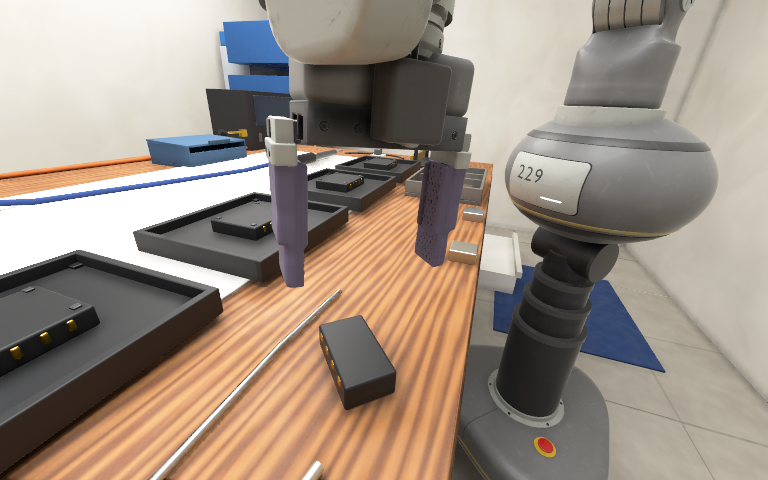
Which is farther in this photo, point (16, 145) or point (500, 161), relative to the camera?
point (500, 161)

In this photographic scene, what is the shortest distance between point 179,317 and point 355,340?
0.183 meters

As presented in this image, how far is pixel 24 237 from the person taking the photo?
0.531 m

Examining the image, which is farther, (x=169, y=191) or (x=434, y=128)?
(x=169, y=191)

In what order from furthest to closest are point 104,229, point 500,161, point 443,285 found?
1. point 500,161
2. point 104,229
3. point 443,285

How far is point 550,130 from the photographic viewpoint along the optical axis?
55.4 centimetres

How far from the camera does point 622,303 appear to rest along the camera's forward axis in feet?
5.750

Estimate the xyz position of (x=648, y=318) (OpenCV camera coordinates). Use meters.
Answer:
(1.427, 0.423, 1.649)

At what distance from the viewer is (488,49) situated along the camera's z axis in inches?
92.54

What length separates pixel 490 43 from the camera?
2.333m

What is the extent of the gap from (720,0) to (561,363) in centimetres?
267.2

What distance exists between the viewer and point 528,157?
1.830 feet

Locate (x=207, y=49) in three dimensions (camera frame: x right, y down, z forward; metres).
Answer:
(-1.167, -1.260, 2.022)

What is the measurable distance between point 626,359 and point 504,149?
177.4 cm

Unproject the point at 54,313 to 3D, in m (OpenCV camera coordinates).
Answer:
(-0.316, 0.070, 0.293)

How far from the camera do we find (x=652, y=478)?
917mm

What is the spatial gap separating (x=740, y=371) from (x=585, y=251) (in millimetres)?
1448

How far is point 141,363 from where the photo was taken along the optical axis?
0.934 feet

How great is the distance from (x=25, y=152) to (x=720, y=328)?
10.689 feet

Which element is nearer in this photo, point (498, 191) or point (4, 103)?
point (4, 103)

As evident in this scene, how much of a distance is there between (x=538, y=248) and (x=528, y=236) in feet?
7.067

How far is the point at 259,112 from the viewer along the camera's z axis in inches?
61.20

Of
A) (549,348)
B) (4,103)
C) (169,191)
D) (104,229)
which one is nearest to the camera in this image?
(104,229)
